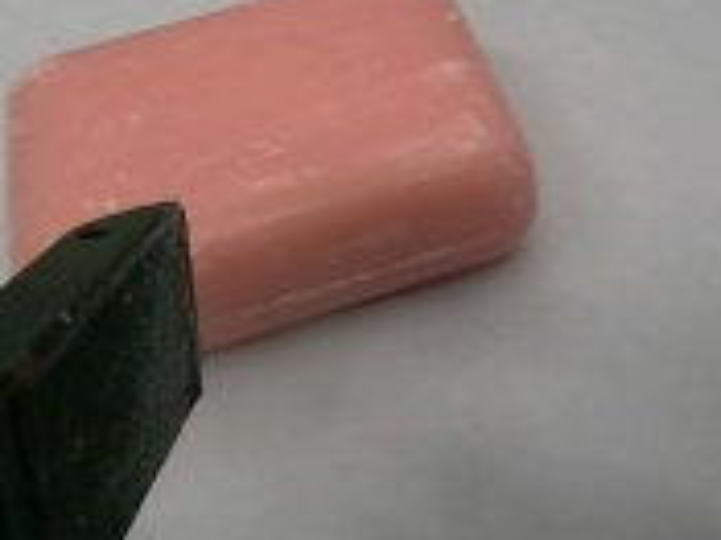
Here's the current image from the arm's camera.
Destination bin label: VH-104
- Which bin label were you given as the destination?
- VH-104
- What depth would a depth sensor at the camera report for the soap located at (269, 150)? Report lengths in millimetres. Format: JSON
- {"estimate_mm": 133}
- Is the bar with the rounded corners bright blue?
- No, it's pink.
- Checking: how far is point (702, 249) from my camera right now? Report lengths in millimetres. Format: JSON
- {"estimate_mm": 145}
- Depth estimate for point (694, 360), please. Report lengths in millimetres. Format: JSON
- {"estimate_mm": 135}
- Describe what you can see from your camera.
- A pink, soap-like bar with rounded edges and pale scuff marks rests on a plain light grey surface. A dark, angular finger, probably part of your gripper, reaches in from the lower left and covers part of the bar.
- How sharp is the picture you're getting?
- It's rather soft and blurry, with little fine detail.
